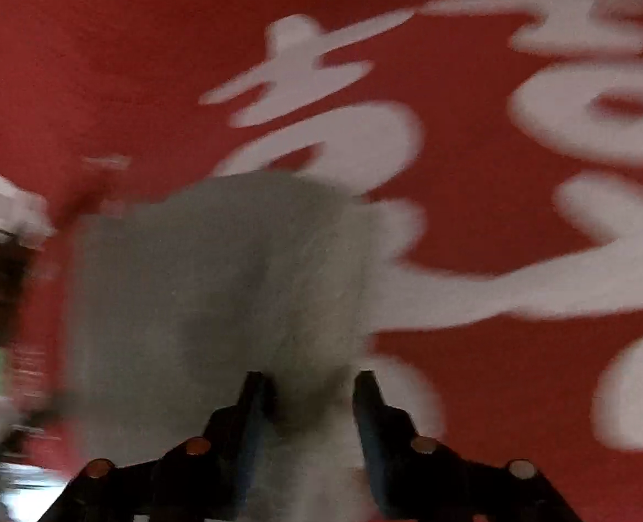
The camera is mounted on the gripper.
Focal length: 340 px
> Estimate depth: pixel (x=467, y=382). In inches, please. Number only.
5
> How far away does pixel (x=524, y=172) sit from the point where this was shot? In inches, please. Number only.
5
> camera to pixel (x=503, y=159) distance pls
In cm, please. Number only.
14
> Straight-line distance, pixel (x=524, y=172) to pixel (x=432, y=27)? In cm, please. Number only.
12
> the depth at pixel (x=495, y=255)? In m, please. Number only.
0.14
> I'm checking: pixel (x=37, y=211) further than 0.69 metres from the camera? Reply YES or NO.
NO
